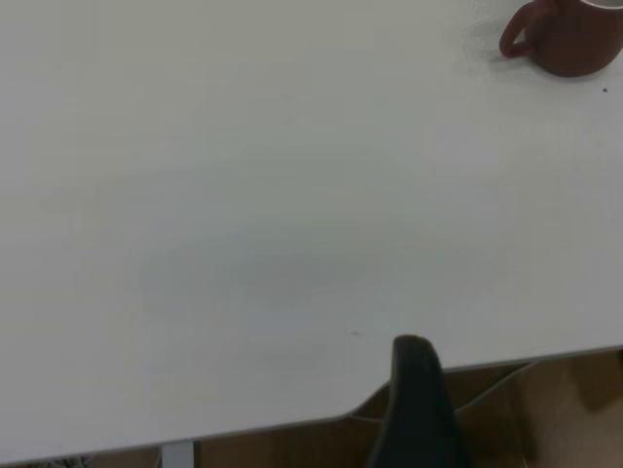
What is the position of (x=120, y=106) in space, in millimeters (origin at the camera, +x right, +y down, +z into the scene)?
(-185, -126, 563)

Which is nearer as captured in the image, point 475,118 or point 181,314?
point 181,314

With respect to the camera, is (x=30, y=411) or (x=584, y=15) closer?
(x=30, y=411)

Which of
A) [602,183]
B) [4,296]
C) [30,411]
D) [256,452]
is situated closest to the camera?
[30,411]

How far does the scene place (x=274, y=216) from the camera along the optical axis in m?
0.51

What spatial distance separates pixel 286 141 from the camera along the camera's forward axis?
0.55 meters

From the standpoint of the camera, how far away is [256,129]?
0.55 m

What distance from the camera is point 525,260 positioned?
0.50 metres

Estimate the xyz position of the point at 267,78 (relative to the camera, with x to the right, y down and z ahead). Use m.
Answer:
(-0.049, -0.157, 0.578)

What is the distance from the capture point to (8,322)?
47.4cm

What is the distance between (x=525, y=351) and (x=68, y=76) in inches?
18.96

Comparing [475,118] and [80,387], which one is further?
[475,118]

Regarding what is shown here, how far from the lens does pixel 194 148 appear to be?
543 mm

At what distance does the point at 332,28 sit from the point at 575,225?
0.30 meters

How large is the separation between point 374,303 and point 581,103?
0.29 m

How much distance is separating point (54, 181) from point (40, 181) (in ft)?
0.04

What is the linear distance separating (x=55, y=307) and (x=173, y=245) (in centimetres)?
10.3

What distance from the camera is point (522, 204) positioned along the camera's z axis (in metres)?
0.52

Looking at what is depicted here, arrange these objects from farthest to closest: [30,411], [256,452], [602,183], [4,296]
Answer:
[256,452], [602,183], [4,296], [30,411]

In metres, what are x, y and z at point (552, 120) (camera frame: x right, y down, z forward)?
(0.218, -0.112, 0.559)

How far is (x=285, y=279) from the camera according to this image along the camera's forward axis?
490mm

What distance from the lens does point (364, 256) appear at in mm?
498

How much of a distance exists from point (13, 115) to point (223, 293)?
0.888ft
